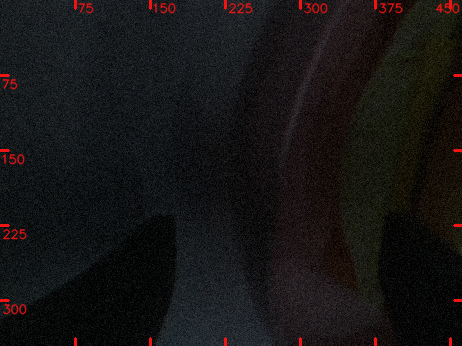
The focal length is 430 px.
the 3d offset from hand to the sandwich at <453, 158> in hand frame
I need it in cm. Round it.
Right 6 cm / up 1 cm / forward 3 cm
